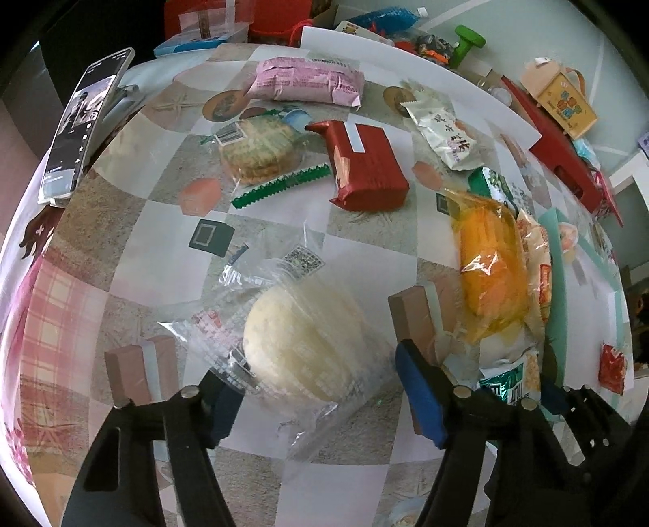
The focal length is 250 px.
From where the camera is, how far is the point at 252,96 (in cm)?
16.2

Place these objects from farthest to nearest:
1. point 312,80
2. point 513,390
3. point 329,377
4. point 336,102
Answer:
1. point 336,102
2. point 312,80
3. point 513,390
4. point 329,377

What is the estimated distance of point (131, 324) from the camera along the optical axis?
0.111 meters

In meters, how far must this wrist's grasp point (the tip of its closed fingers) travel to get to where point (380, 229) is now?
0.081

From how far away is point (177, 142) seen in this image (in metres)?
0.148

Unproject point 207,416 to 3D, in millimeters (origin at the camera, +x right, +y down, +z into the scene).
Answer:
(-38, 45, 66)

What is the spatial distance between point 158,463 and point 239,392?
93 millimetres

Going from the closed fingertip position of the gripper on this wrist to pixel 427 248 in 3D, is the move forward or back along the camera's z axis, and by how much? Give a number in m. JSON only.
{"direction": "forward", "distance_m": 0.030}

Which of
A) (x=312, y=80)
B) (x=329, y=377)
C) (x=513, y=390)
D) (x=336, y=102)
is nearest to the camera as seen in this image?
(x=329, y=377)

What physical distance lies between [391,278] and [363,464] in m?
0.115

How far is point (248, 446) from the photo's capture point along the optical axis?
0.108m

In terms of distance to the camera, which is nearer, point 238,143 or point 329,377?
point 329,377

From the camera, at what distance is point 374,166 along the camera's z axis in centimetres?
14.2

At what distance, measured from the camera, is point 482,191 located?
18.1 cm

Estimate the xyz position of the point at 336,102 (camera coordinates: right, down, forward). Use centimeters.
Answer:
(1.1, -15.5, 17.9)

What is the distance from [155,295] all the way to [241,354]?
76 mm

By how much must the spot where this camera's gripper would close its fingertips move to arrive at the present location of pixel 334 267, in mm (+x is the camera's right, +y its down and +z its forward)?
(6, -42, 13)

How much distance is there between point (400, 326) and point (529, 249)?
13.4 centimetres

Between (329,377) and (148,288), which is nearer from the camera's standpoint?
(329,377)

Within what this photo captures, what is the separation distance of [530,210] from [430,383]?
0.221 m

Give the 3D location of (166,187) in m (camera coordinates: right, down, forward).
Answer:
(-0.106, -0.063, 0.137)

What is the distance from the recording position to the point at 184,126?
15.3cm

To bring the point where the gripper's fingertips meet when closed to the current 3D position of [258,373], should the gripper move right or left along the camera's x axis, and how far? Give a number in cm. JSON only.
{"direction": "left", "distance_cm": 2.3}

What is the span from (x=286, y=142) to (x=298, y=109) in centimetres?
7.6

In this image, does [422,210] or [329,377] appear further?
[422,210]

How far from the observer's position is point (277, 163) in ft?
0.446

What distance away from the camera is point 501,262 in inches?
4.69
